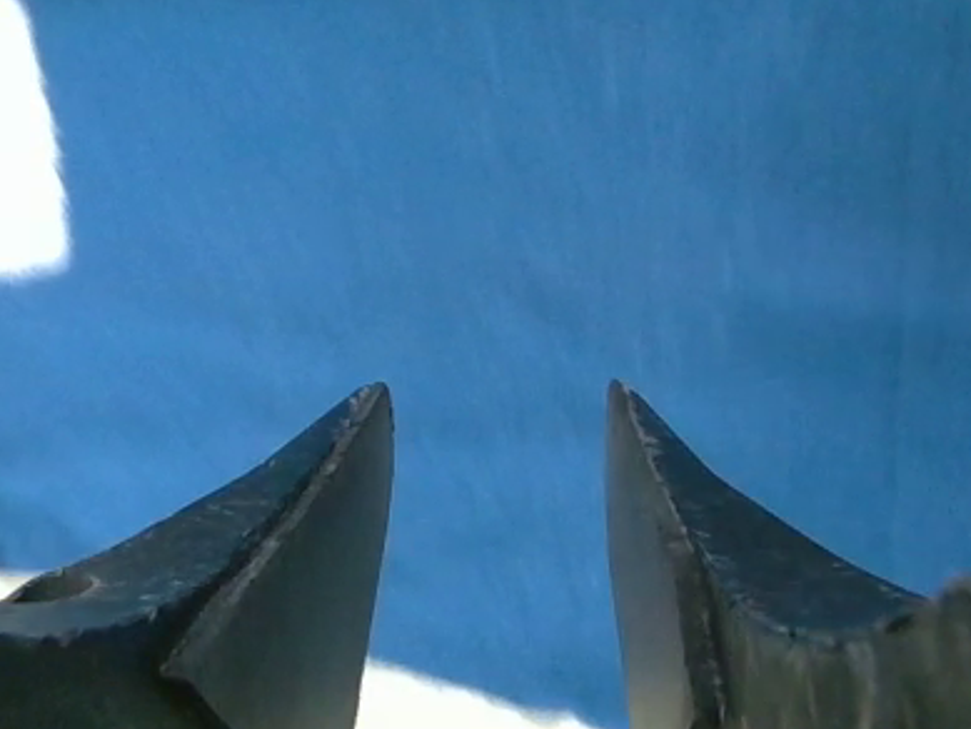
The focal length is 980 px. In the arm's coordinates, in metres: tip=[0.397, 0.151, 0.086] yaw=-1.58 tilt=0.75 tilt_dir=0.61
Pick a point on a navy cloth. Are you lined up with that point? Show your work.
Navy cloth: at (517, 53)
Spot straight below the gripper: (665, 295)
Offset right in the picture ~ -0.034 m
Offset up in the picture ~ 0.049 m
Picture right, in the arm's axes = (cos(yaw), sin(yaw)) = (cos(-1.58), sin(-1.58)) = (-0.009, -1.000)
Picture up, in the arm's axes = (-sin(yaw), cos(yaw)) = (1.000, -0.009)
Move = offset right * picture right + offset up * picture up = -0.034 * (-0.009, -1.000) + 0.049 * (1.000, -0.009) = (0.049, 0.034) m
Goal = tip + move = (0.397, 0.151) + (0.049, 0.034) = (0.446, 0.185) m
Distance to move = sqrt(0.049**2 + 0.034**2) = 0.060 m
Lined up (within 0.02 m)? 0.060 >= 0.02, so no
